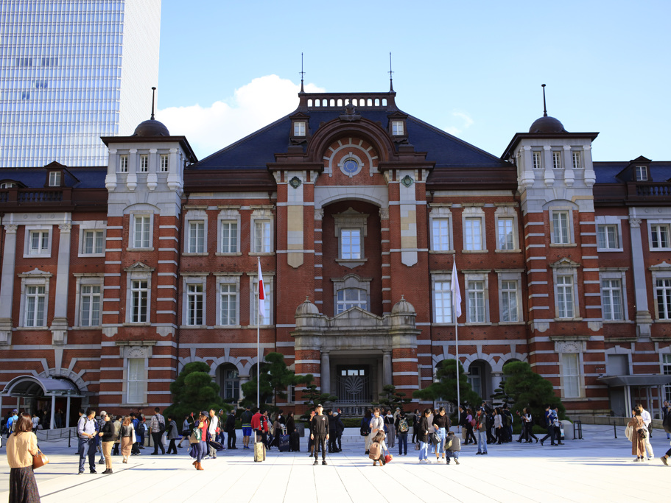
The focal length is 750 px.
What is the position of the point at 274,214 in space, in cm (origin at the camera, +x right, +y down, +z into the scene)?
(-325, -196, 3990)

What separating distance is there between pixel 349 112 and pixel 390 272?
29.4 ft

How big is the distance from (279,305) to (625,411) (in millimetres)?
18116

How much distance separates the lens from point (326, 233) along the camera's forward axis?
134 ft

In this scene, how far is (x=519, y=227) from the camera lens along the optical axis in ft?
130

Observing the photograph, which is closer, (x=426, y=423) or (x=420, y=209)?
(x=426, y=423)

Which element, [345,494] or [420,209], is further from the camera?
[420,209]

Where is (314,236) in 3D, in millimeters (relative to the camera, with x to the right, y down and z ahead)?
(-1076, -809, 39115)

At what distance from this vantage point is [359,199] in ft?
131

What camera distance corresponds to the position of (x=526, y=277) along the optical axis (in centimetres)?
3913

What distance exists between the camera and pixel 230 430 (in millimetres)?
27719

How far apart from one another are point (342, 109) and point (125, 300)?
17.0 meters

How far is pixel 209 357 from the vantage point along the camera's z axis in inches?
1508

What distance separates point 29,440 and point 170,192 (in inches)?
1104

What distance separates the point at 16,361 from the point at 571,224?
97.4 feet

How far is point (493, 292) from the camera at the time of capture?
39159mm

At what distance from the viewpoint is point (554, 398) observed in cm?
3286

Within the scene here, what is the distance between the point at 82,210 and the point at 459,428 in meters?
23.1

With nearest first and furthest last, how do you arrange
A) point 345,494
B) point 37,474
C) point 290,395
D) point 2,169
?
point 345,494
point 37,474
point 290,395
point 2,169

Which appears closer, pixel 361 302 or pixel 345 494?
pixel 345 494

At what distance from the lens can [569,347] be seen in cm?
3732

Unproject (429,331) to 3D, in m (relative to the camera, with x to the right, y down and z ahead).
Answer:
(4.76, 4.02, 37.68)

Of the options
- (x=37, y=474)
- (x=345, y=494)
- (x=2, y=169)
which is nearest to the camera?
(x=345, y=494)
